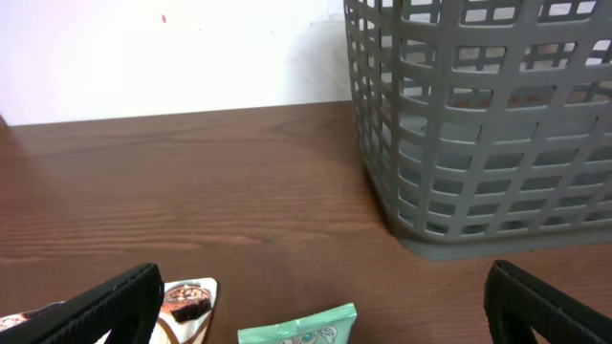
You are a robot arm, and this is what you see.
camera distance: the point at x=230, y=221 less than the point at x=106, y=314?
no
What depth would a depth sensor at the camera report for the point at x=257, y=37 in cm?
53.3
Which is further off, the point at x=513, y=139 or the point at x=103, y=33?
point at x=103, y=33
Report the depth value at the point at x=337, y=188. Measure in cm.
38.4
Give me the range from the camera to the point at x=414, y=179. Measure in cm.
25.3
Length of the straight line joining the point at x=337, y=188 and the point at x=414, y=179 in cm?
14.2
